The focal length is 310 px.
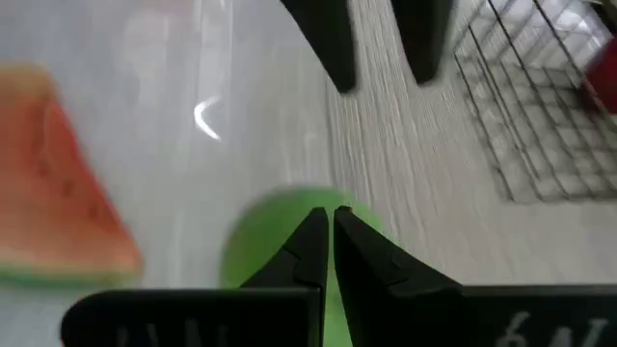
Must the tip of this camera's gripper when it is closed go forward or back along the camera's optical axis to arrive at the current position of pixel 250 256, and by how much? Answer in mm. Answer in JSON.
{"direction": "forward", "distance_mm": 76}

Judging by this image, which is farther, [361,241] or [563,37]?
[563,37]

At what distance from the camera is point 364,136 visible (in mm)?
244

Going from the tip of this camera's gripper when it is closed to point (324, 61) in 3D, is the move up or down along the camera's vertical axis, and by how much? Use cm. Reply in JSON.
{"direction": "up", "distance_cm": 5.7}

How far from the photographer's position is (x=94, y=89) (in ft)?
0.69

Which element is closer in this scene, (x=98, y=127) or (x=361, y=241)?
(x=361, y=241)

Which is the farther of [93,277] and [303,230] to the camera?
[93,277]

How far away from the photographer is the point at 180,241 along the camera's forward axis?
181 millimetres

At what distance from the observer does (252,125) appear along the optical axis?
227 mm

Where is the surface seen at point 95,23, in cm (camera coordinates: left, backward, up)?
(15.9, -23.5, 11.1)

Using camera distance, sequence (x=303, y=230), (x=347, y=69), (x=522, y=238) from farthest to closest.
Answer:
(x=522, y=238) > (x=347, y=69) > (x=303, y=230)

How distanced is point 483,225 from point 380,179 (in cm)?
8.5

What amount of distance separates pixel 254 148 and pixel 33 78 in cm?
13.8

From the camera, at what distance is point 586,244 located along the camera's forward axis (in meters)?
0.24

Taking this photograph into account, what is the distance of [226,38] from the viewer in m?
0.26

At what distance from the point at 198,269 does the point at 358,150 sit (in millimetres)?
137

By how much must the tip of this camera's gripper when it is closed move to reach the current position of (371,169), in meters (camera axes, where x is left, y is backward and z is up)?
(-0.038, -0.123, 0.019)

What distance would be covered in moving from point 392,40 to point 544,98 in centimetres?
16.8

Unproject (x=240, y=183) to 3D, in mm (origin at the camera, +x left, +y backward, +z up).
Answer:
(43, -205, -9)

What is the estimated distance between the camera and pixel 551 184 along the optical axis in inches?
10.45

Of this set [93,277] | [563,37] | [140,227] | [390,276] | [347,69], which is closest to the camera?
[390,276]

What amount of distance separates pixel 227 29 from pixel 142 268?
197mm

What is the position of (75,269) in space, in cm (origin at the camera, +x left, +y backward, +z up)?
(10.7, -14.4, -4.6)

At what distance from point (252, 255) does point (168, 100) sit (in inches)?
4.89

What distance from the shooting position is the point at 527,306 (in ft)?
0.12

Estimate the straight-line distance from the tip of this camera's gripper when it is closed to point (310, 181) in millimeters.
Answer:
108

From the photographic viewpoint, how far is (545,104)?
1.020 ft
